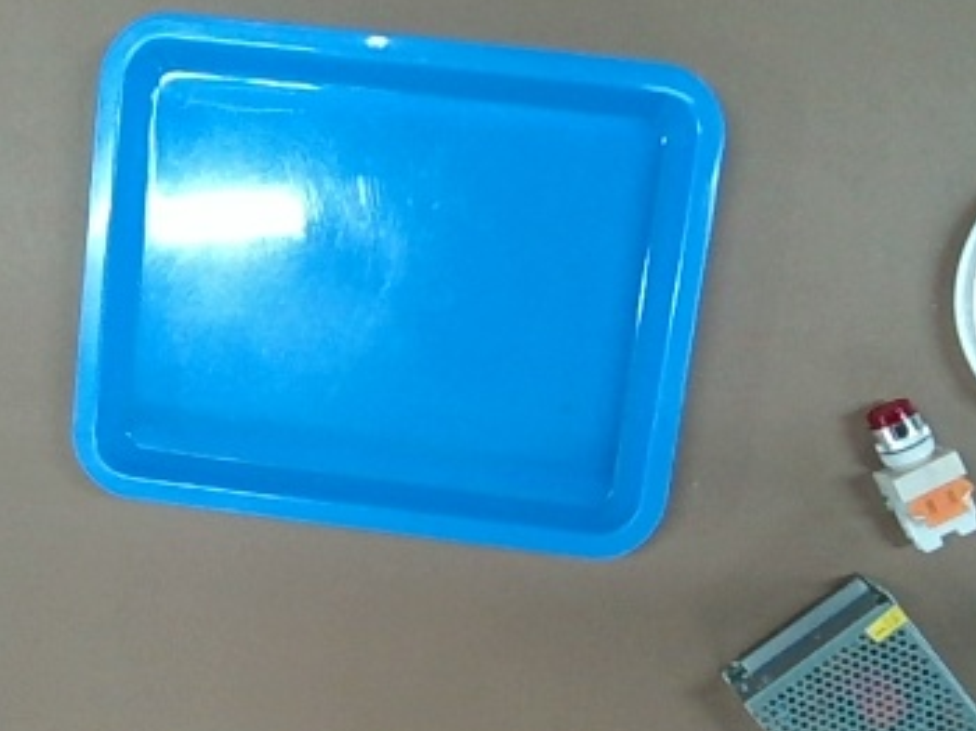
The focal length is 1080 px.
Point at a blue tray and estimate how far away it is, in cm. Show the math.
Position in the image: (397, 266)
Endpoints: (91, 244), (691, 319)
Span in the image = sqrt((691 - 91)^2 + (319 - 244)^2) = 605 px
True span: about 32.7 cm
Depth = focal length * true span / span in the image = 1080 * 32.7 / 605 = 58.4 cm
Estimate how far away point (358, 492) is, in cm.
61.5
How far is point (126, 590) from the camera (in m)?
0.650
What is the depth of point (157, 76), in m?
0.593
